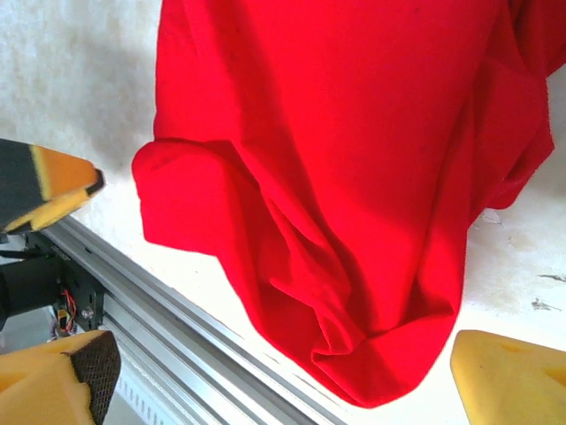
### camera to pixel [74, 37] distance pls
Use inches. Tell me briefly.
Its depth is about 13.8 inches.

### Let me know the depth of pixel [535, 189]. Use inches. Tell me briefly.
Depth: 5.7 inches.

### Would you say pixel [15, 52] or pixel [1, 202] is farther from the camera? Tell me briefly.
Pixel [15, 52].

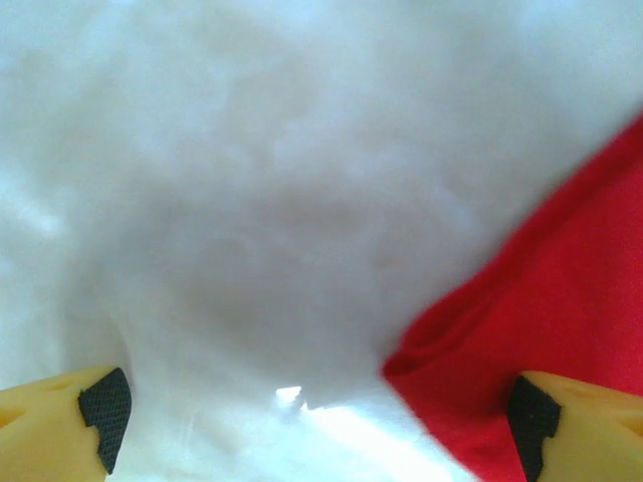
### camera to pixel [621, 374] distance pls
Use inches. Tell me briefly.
Its depth is about 3.7 inches.

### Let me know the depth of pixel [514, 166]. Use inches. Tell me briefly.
Depth: 3.5 inches.

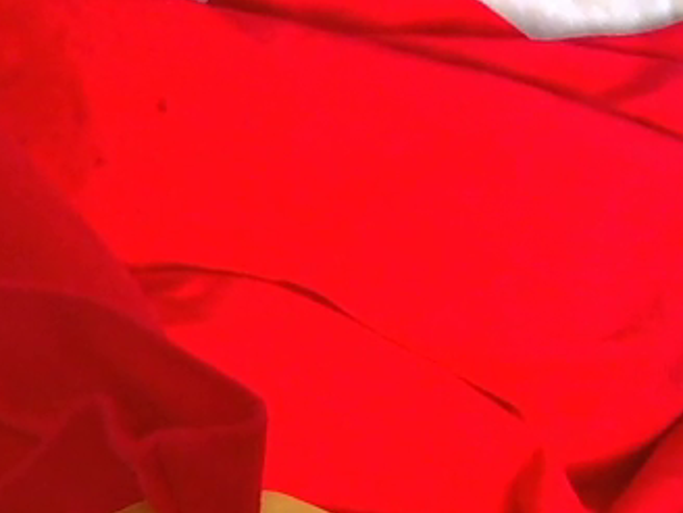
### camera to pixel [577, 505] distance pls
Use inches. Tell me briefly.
Its depth is about 13.5 inches.

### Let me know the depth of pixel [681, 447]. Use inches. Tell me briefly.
Depth: 15.2 inches.

